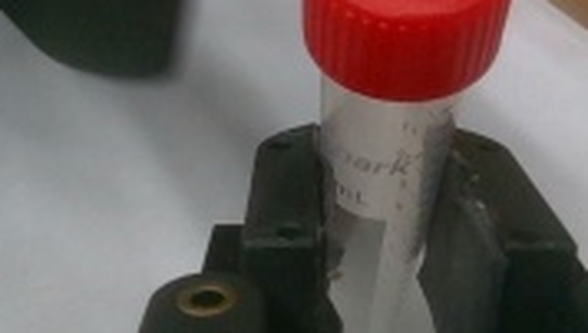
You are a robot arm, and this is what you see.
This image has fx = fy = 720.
Query: Depth of the spot at [513, 110] from the viewer, in inches? Reply in plain English.
Result: 9.8 inches.
Query: The spot at [193, 199] — depth, in inches? Reply in plain English.
Result: About 9.3 inches.
Query: I want to know how far the spot at [37, 192] is from the camera. I need it in inches. Reply in plain English.
Result: The spot at [37, 192] sits about 9.6 inches away.
Query: camera distance: the spot at [576, 285] less than the spot at [100, 255]?
Result: Yes.
